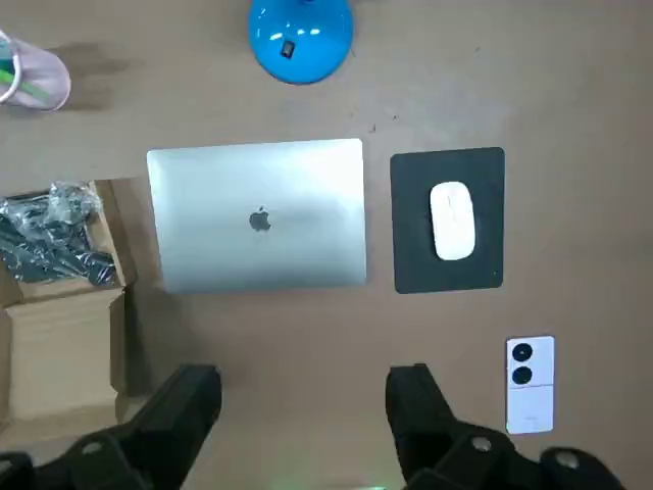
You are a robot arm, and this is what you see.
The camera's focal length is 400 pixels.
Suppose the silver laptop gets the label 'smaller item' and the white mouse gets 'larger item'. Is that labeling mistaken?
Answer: yes
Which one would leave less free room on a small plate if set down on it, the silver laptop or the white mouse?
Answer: the silver laptop
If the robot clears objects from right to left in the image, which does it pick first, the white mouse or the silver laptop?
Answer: the white mouse
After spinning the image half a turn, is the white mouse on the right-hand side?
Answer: no
